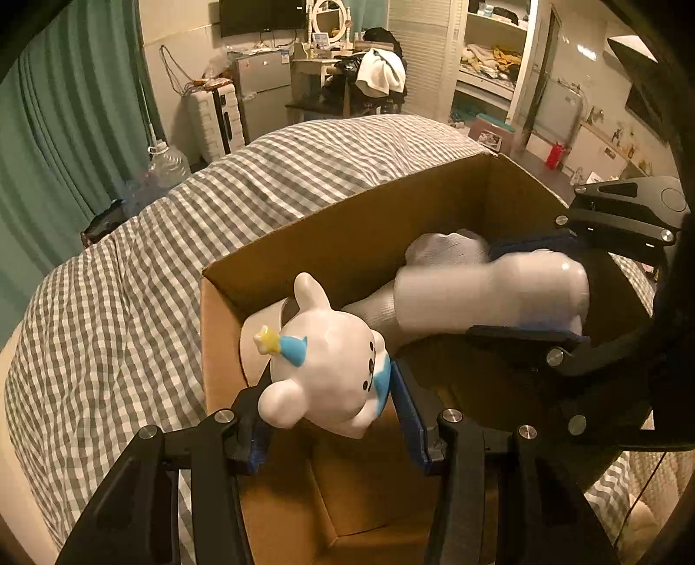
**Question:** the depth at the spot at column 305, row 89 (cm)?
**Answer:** 161.7

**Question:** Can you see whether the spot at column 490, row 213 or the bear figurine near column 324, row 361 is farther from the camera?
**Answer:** spot at column 490, row 213

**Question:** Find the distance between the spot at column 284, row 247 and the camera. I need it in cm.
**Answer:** 15.4

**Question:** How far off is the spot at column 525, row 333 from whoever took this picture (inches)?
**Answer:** 3.5

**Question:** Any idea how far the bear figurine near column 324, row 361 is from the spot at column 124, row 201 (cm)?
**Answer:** 192.9

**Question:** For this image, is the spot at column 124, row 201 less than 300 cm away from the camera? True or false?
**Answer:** true

